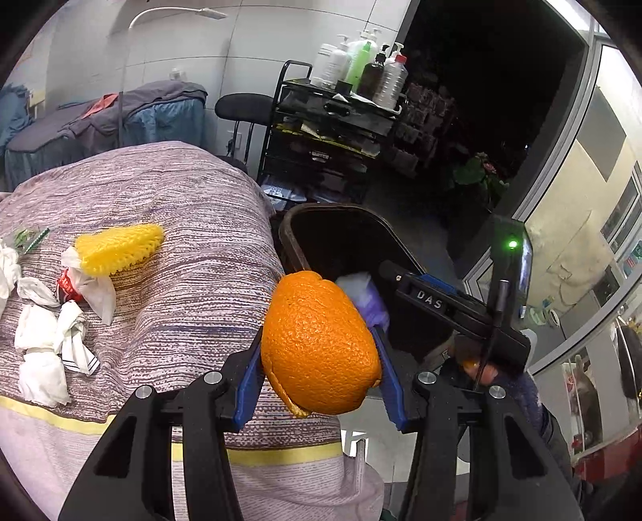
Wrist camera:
Prompt: Depth to the spot at pixel (214, 168), please. Give it in cm. Number only.
Response: 30.5

Prompt: Next: depth of the spot at pixel (181, 121) minus depth of the spot at pixel (273, 433). Give it in cm. Number only.
Response: 60.3

Prompt: How much distance separates the camera from the spot at pixel (488, 172), in cm? Number only.
Response: 167.1

Prompt: Report the point-to-point distance between the spot at pixel (181, 121) and the spot at pixel (273, 433). Give it in cm. Number only.
Response: 105.7

Prompt: Could you check which is nearer to the camera, the spot at pixel (445, 136) or the spot at pixel (517, 330)?
Response: spot at pixel (517, 330)

Prompt: is the spot at pixel (312, 460) further away than 5 cm from cam
Response: yes

Prompt: distance from the spot at pixel (488, 172) to the spot at pixel (517, 330), in cm? Number only.
Response: 219.9

